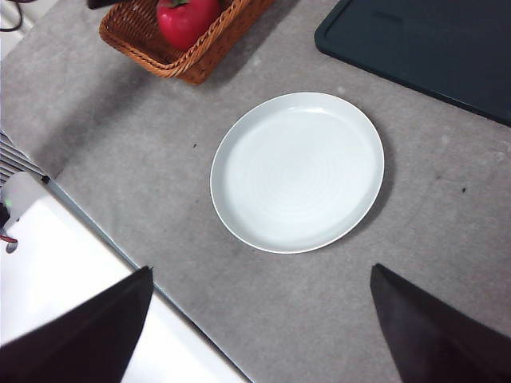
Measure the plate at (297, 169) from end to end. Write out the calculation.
Actual size ~ 18.6 cm
Endpoints: (234, 235), (360, 110)
Size in the image = sqrt((360 - 234)**2 + (235 - 110)**2) = 177 px
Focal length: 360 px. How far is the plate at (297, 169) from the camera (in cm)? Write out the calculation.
Distance = focal length * actual size / size in the image = 360 * 18.6 / 177 = 37.8 cm
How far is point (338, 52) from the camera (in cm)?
42.7
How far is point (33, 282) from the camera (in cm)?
45.0
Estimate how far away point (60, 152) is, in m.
0.53
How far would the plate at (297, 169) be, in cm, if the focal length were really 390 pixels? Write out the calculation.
Distance = focal length * actual size / size in the image = 390 * 18.6 / 177 = 41.0 cm
